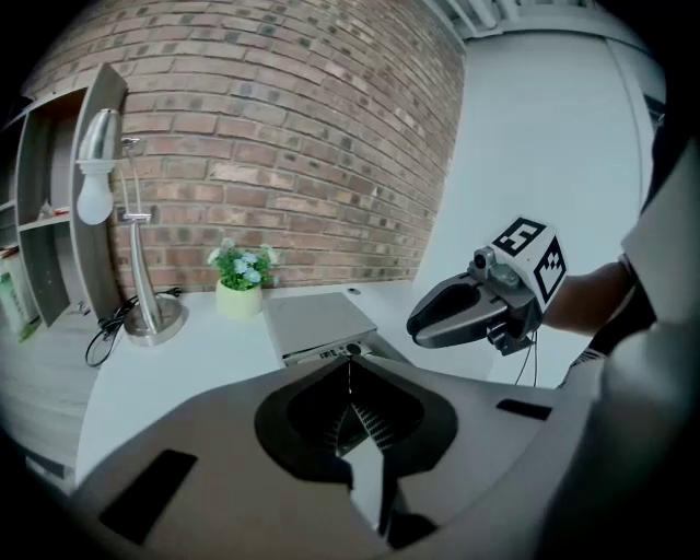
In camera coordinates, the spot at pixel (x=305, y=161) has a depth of 16.8 inches.
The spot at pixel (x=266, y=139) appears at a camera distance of 13.5 inches.
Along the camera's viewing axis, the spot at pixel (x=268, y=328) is 13.9 inches out.
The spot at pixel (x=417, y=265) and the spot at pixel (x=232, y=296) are 38.9 inches apart.
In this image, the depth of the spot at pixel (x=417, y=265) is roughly 39.8 inches.
